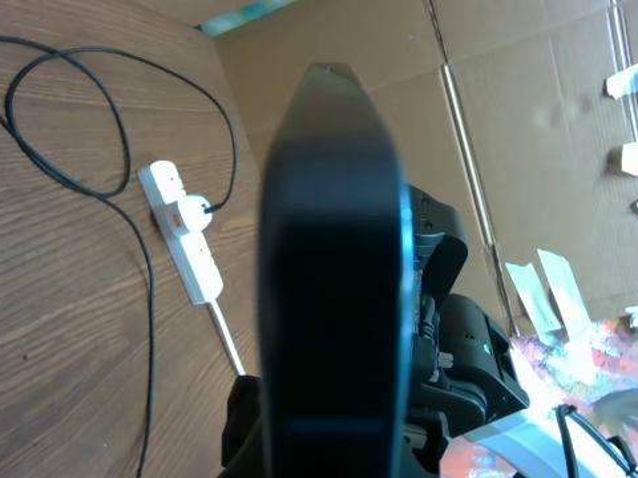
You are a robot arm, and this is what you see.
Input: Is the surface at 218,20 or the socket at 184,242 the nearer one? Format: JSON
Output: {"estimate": "socket at 184,242"}
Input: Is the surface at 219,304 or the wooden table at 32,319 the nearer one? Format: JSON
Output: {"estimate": "wooden table at 32,319"}
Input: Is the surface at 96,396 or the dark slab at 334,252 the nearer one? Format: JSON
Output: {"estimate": "dark slab at 334,252"}
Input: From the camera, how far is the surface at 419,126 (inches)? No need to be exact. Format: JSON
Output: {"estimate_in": 35}
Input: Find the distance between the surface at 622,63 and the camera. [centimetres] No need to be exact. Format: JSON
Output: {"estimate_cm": 76}
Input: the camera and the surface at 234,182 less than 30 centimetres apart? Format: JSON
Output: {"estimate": false}
